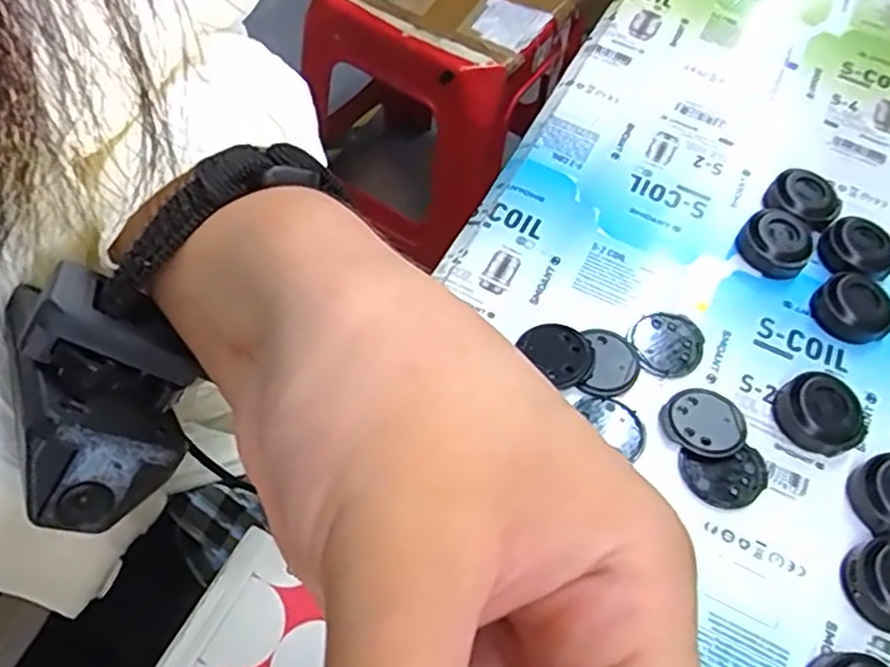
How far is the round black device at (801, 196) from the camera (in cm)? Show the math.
Endpoints: (771, 182), (839, 212)
True size ~ 3.4 cm
Size in pixels = sqrt((839 - 771)**2 + (212 - 182)**2) = 74 px
Focal length ~ 720 px
Distance = focal length * true size / size in pixels = 720 * 3.4 / 74 = 33.1 cm
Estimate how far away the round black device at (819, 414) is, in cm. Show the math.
Endpoints: (772, 414), (864, 414)
True size ~ 3.5 cm
Size in pixels = 864 - 772 = 92 px
Distance = focal length * true size / size in pixels = 720 * 3.5 / 92 = 27.4 cm
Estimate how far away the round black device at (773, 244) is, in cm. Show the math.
Endpoints: (746, 222), (805, 265)
True size ~ 3.2 cm
Size in pixels = sqrt((805 - 746)**2 + (265 - 222)**2) = 73 px
Distance = focal length * true size / size in pixels = 720 * 3.2 / 73 = 31.6 cm
